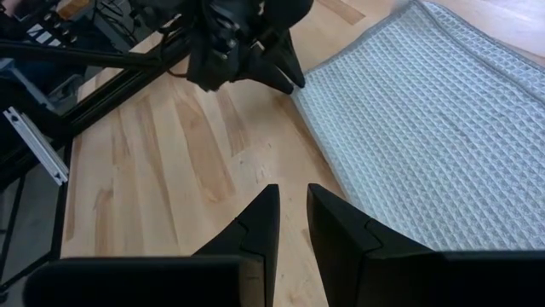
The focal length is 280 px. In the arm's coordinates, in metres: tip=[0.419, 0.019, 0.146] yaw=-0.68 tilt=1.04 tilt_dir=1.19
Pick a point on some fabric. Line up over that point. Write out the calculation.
Fabric: at (421, 106)
Going straight down, the gripper lands at: (370, 273)
Gap right in the image ≈ 0.077 m
Gap up in the image ≈ 0.148 m
Image right, in the arm's axes = (cos(yaw), sin(yaw)) = (cos(-0.68), sin(-0.68)) = (0.778, -0.629)
Image up, in the arm's axes = (-sin(yaw), cos(yaw)) = (0.629, 0.778)
Move = gap right · image right + gap up · image up = 0.077 · (0.778, -0.629) + 0.148 · (0.629, 0.778) = (0.153, 0.067) m
Target = tip + move = (0.419, 0.019) + (0.153, 0.067) = (0.572, 0.086) m
Distance to move = √(0.153² + 0.067²) = 0.167 m
Lined up before moving (within 0.02 m)? 0.167 ≥ 0.02, so no
